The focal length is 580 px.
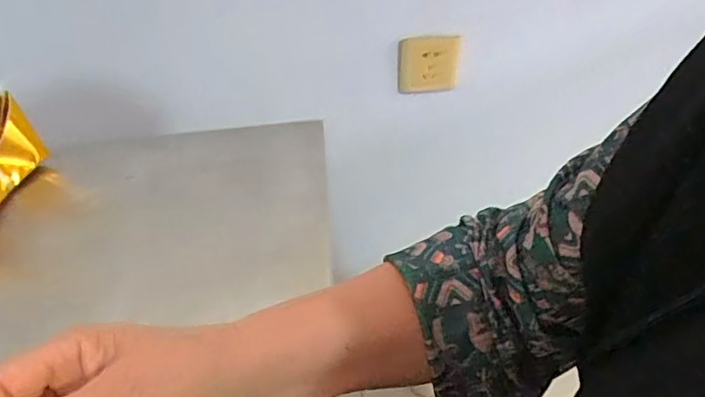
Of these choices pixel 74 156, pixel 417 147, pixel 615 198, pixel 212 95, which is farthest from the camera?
pixel 417 147

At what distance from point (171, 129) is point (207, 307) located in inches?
23.64

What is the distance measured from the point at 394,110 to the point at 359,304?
68.1 cm

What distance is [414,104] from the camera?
0.999m

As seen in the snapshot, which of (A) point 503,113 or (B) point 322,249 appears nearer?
(B) point 322,249

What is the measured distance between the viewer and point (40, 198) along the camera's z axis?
553mm

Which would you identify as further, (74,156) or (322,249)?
(74,156)

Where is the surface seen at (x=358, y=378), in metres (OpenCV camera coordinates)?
(0.003, 0.110, 0.358)

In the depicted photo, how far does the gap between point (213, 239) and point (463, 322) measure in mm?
241

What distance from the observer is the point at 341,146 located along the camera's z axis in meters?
0.996

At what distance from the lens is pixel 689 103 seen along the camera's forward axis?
0.935ft

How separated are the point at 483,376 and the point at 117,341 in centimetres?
22.9

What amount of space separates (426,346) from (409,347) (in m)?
0.012

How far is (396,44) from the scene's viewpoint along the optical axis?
0.827 meters

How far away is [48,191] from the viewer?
1.841 feet

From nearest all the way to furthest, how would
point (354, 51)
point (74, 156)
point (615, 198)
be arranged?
point (615, 198) → point (74, 156) → point (354, 51)

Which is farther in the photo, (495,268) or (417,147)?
(417,147)

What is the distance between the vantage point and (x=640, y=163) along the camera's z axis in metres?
0.299

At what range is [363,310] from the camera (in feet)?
1.126

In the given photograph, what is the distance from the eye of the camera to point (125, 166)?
0.577 metres

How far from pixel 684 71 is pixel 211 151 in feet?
1.377

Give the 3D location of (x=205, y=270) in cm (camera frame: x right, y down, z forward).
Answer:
(-12.7, 6.2, 50.6)

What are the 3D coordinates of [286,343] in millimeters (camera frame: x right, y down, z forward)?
(-37, 81, 326)
